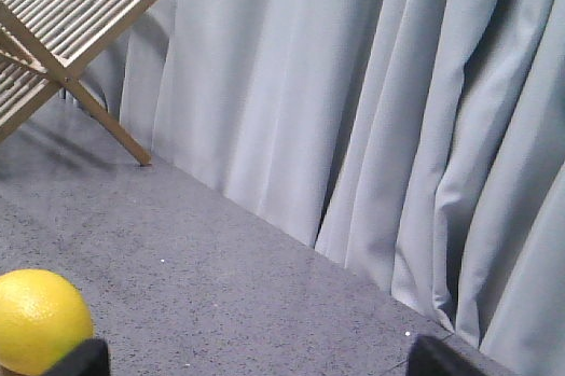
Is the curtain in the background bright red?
No, it's light grey.
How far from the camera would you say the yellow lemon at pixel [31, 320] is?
About 32.7 centimeters.
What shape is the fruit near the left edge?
Round
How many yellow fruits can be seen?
One
